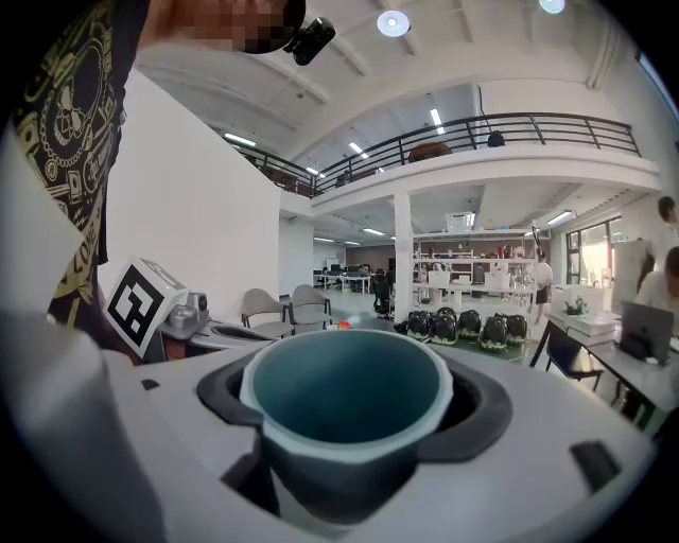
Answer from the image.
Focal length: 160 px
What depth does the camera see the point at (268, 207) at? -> Its depth is about 175.4 cm.
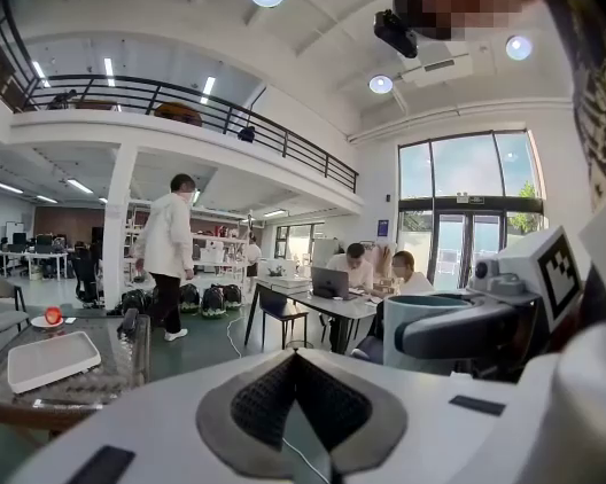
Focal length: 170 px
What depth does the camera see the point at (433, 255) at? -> Its depth is about 347.9 cm.
